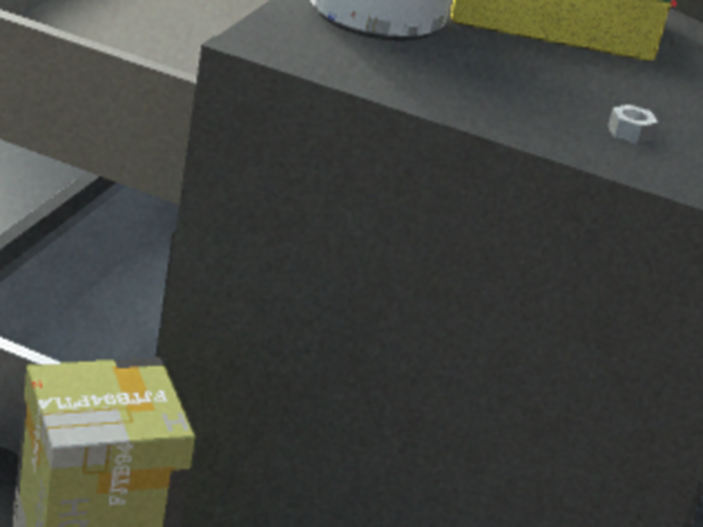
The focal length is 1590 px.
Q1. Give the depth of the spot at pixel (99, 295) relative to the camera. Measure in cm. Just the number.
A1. 114.3

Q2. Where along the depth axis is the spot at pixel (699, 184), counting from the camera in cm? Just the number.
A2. 73.9

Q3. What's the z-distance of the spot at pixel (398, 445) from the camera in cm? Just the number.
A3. 83.6

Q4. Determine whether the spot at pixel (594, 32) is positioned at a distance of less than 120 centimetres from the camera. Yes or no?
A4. yes

